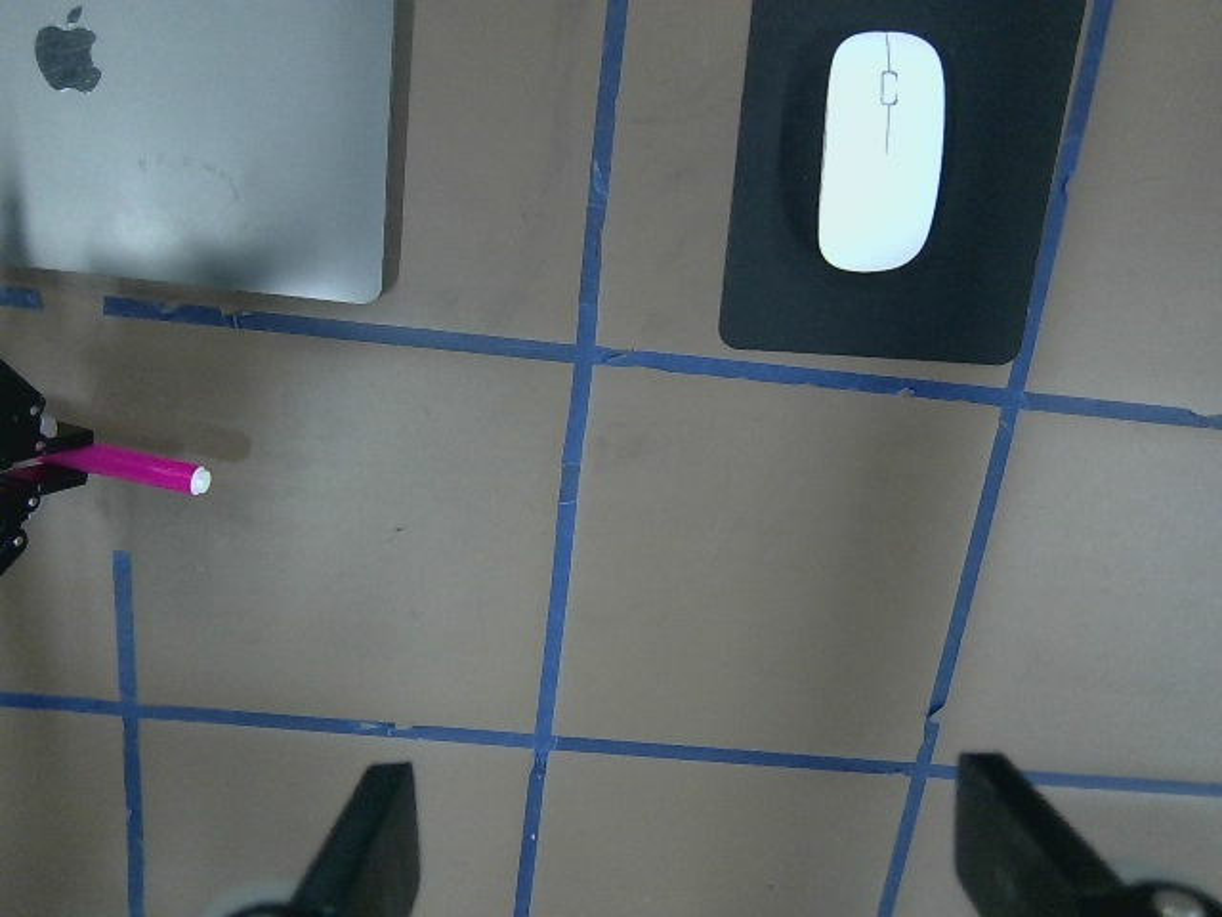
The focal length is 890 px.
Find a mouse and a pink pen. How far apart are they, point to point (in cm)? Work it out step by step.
Mouse: pixel (884, 125), depth ~ 42.6 cm
Pink pen: pixel (96, 459), depth ~ 44.4 cm
Difference in the image plane ~ 42.1 cm
Depth difference = 44.4 - 42.6 = 1.8 cm
Total distance = sqrt(difference in the image plane**2 + depth difference**2) = sqrt(42.1**2 + 1.8**2) = 42.1 cm
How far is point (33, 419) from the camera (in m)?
0.40
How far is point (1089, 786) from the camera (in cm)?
56.9
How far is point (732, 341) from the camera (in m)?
0.48
